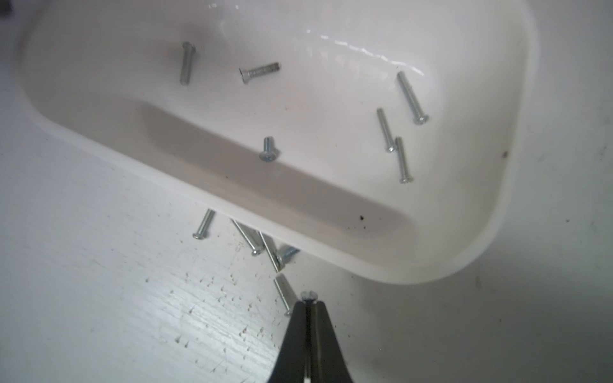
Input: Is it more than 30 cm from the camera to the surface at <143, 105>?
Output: No.
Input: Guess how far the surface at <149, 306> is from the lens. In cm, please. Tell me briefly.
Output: The camera is 14.4 cm from the surface at <149, 306>.
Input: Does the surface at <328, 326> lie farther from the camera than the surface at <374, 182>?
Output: No.
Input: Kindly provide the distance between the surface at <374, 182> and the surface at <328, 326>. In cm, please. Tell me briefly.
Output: Estimated: 10.4 cm.
